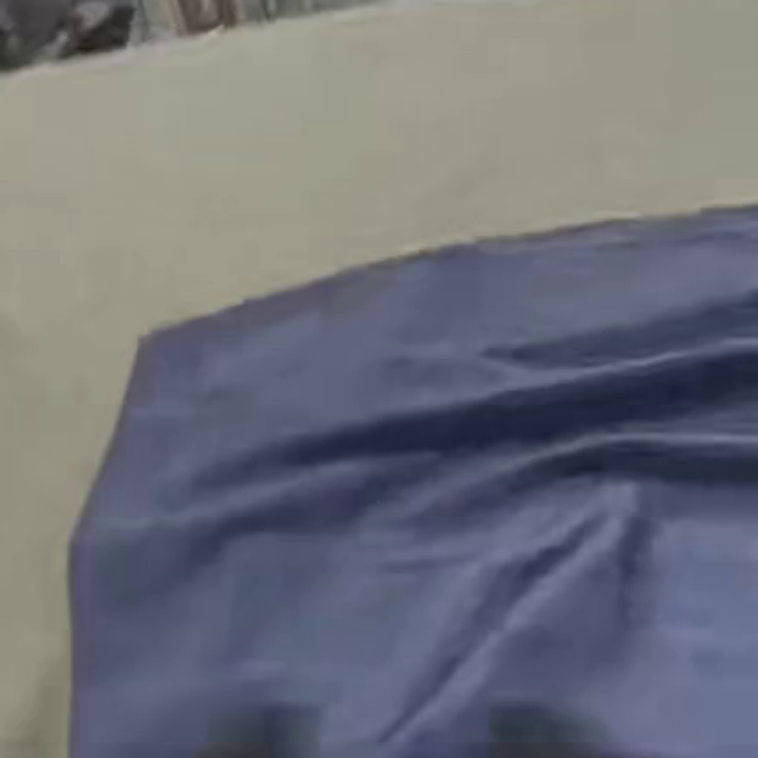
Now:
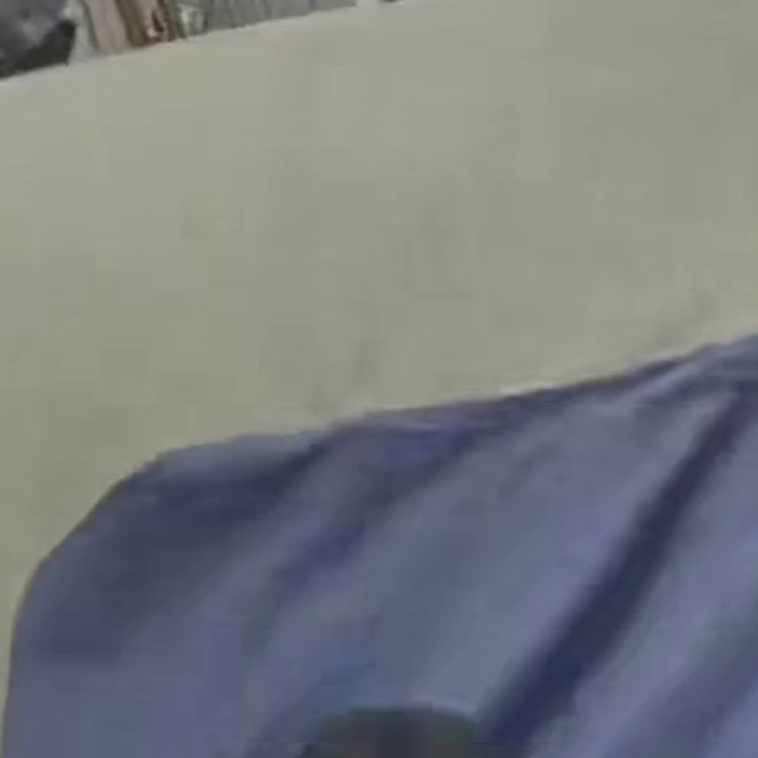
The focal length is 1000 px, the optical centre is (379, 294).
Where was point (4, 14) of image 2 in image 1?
[68, 3]
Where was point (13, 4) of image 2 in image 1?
out of view
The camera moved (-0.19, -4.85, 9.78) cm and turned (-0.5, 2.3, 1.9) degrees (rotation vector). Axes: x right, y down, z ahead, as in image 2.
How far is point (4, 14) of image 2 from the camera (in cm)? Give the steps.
In image 1: (68, 3)
Lens distortion: too large to triangulate
Estimated depth ≈ 239.2 cm
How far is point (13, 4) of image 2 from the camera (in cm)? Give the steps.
In image 1: out of view, so can't triangulate
Estimated depth ≈ 241.0 cm
